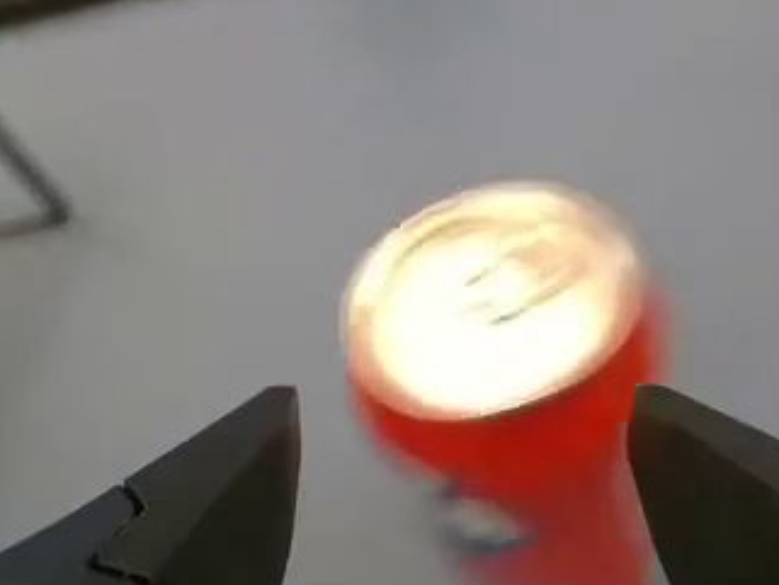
From the fingertips, how far forward (along the gripper axis) is the can @ (505, 387)?
A) 3.9 cm
B) 2.6 cm
B
For the can @ (505, 387), what's the left/right correction for the gripper?
Right by 1.0 cm
